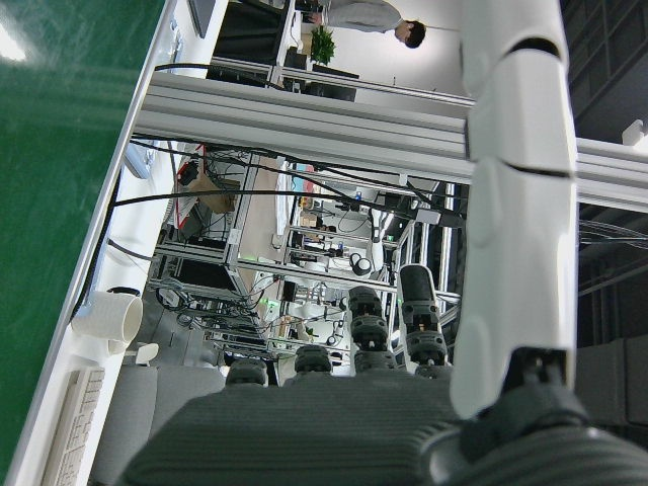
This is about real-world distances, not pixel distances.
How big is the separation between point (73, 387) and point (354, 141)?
699 millimetres

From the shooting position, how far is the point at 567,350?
8.7 cm

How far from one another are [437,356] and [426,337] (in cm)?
1.0

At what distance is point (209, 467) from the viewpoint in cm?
9.3

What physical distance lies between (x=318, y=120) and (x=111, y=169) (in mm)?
229

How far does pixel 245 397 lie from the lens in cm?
11.2

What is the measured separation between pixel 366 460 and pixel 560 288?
0.163 feet

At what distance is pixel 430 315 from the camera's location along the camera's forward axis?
23.1cm

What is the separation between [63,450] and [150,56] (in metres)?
0.754

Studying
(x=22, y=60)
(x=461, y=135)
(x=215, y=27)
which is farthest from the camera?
(x=215, y=27)

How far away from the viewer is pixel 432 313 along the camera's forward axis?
0.767 ft

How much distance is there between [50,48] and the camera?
0.217 meters

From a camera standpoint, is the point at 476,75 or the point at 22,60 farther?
the point at 22,60

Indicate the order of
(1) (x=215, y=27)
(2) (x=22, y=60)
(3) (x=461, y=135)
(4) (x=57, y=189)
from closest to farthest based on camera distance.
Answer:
1. (2) (x=22, y=60)
2. (4) (x=57, y=189)
3. (3) (x=461, y=135)
4. (1) (x=215, y=27)

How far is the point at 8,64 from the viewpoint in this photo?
19.3 centimetres

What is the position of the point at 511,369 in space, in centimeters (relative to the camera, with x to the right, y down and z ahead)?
(3.5, 2.3, 8.9)

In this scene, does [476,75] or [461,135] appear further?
[461,135]

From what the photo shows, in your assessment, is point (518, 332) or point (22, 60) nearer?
point (518, 332)

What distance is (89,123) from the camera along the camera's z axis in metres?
0.264

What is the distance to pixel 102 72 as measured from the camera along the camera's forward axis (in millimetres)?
269

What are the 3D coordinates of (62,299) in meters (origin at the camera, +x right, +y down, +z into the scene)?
(-0.150, 0.030, 0.268)

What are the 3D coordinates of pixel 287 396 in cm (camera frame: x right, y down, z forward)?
(-0.9, 3.6, 11.3)
